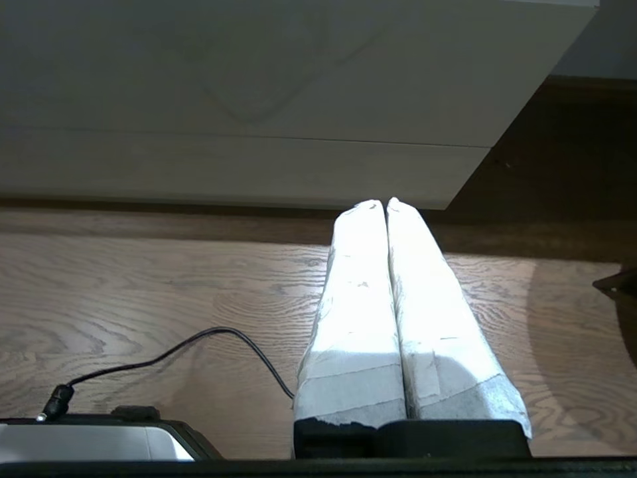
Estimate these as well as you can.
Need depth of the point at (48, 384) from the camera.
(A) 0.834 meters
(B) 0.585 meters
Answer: A
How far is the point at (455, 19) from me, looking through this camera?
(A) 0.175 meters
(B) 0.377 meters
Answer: B
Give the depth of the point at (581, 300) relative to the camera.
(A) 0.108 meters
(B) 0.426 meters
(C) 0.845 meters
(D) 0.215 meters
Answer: C
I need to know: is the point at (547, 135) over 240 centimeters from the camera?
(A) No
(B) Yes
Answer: A
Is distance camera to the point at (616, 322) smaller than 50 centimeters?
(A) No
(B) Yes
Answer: A
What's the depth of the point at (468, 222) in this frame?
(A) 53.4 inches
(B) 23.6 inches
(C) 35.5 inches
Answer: C
